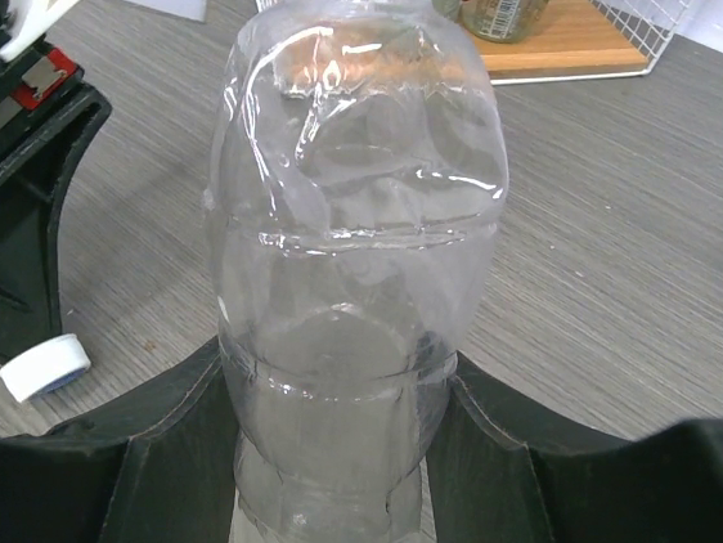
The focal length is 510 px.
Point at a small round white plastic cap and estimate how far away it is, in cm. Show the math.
Pixel: (53, 363)
Edges: (33, 346), (55, 389)
Size in the image = sqrt((55 - 33)^2 + (389 - 346)^2) = 48 px
Actual size: about 2.0 cm
Distance from the camera = focal length * actual size / size in the image = 510 * 2.0 / 48 = 21.2 cm
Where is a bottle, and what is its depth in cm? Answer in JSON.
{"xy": [356, 191], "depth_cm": 9.6}
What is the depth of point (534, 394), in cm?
23.5
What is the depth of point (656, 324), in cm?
26.4
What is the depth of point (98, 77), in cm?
34.3
